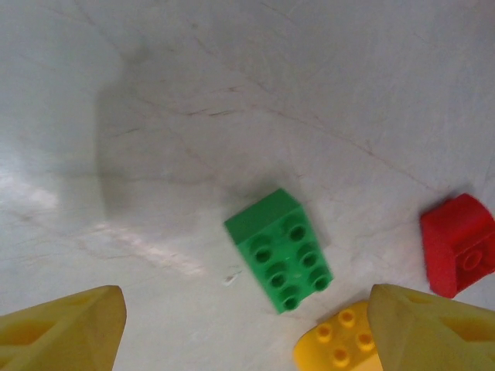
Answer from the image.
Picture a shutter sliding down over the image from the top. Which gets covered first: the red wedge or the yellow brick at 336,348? the red wedge
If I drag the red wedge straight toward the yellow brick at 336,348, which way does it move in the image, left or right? left
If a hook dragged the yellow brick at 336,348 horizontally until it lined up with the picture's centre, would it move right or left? left
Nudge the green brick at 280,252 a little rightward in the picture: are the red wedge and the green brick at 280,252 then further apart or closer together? closer together
